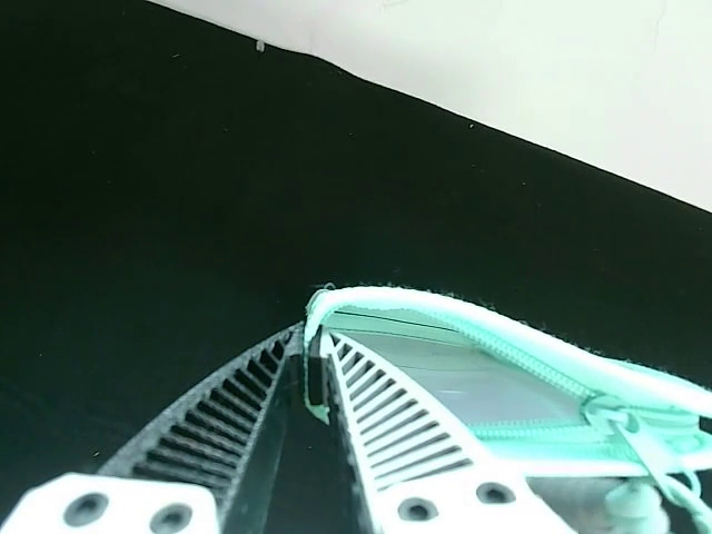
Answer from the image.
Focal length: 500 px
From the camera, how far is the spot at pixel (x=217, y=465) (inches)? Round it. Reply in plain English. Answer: The spot at pixel (x=217, y=465) lies at roughly 3 inches from the camera.
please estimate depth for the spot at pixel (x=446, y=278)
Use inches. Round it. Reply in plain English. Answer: From the look of it, the spot at pixel (x=446, y=278) is 12 inches from the camera.
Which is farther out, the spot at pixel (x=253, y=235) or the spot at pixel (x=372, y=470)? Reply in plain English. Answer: When the spot at pixel (x=253, y=235) and the spot at pixel (x=372, y=470) are compared by camera distance, the farther is the spot at pixel (x=253, y=235).
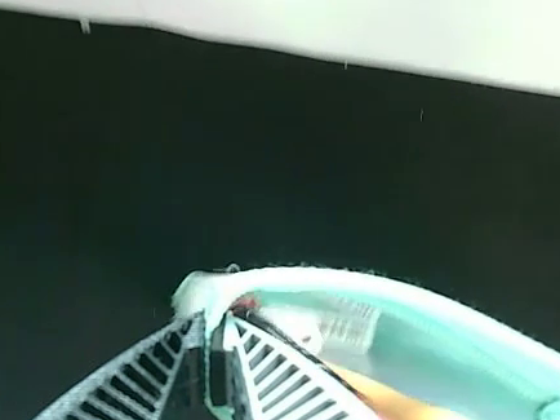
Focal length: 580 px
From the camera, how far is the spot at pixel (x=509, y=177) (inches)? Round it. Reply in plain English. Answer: The spot at pixel (x=509, y=177) lies at roughly 16 inches from the camera.
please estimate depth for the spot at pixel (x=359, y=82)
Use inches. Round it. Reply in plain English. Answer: From the look of it, the spot at pixel (x=359, y=82) is 17 inches from the camera.
